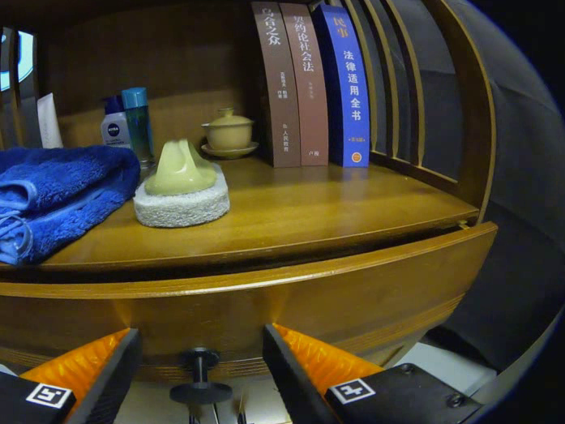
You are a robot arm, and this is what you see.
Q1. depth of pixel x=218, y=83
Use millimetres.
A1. 399mm

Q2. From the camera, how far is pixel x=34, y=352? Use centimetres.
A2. 8.1cm

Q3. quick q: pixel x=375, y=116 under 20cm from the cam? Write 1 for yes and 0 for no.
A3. 0

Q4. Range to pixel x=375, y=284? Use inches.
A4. 5.0in

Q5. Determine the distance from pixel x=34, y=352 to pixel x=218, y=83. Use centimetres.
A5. 47.7cm

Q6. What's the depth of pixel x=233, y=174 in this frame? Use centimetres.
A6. 29.6cm

